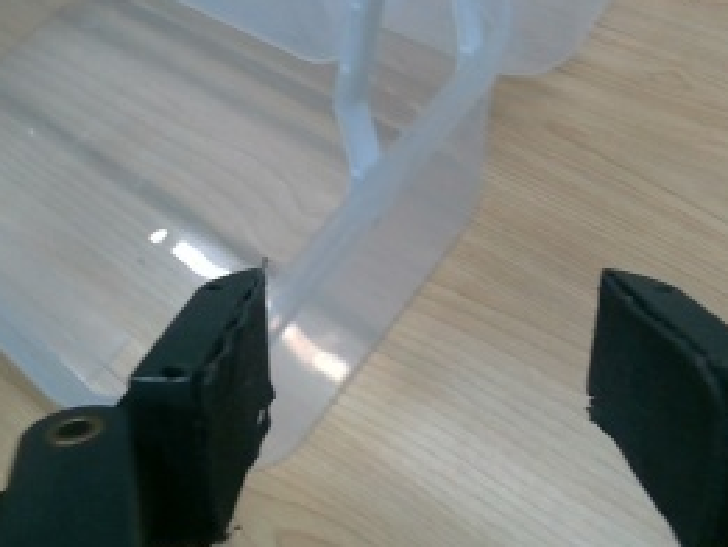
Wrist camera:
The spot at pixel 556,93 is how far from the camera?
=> about 30.8 centimeters
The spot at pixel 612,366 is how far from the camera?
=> about 9.6 centimeters
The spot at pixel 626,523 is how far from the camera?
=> about 21.1 centimeters
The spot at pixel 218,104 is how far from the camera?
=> about 33.4 centimeters
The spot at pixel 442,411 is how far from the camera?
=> about 23.8 centimeters
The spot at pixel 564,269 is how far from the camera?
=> about 26.1 centimeters
